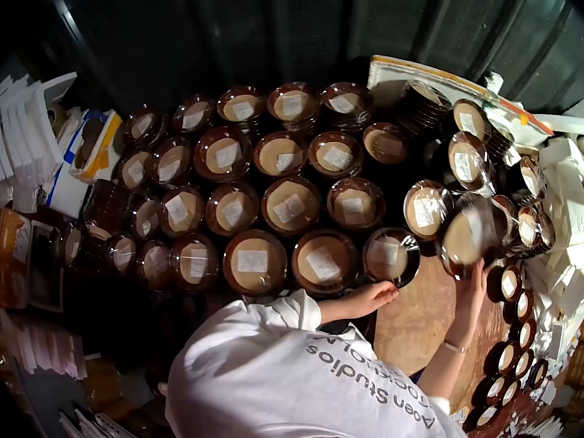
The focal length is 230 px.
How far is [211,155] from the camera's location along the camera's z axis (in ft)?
1.775

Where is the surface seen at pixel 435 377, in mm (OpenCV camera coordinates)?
(256, 291, 269)

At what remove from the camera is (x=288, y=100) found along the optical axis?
1.849ft

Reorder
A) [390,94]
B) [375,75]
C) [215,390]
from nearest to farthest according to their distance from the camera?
[215,390] < [375,75] < [390,94]

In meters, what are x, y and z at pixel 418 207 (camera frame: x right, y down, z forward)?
(0.315, -0.029, 0.497)

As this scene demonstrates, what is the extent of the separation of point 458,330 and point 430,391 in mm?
131

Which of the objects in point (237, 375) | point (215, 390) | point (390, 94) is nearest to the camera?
point (215, 390)

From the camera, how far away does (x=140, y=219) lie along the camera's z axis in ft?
1.922

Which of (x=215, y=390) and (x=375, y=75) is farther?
(x=375, y=75)

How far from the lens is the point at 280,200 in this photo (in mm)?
555

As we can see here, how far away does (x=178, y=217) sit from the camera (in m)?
0.570

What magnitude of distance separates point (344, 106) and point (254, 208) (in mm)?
372

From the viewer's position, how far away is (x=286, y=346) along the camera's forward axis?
223 millimetres

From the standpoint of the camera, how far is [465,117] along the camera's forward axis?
45.6 cm

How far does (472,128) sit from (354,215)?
455 millimetres

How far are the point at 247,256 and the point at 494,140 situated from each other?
79.0 cm

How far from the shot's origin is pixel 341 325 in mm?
451

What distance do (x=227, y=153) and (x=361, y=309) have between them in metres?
0.470

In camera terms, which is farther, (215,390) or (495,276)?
(495,276)

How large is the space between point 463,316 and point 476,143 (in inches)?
16.15

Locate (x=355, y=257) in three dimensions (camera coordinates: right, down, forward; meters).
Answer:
(0.136, 0.084, 0.463)

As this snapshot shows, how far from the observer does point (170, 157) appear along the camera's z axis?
1.778 feet

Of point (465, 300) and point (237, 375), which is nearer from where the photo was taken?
point (237, 375)
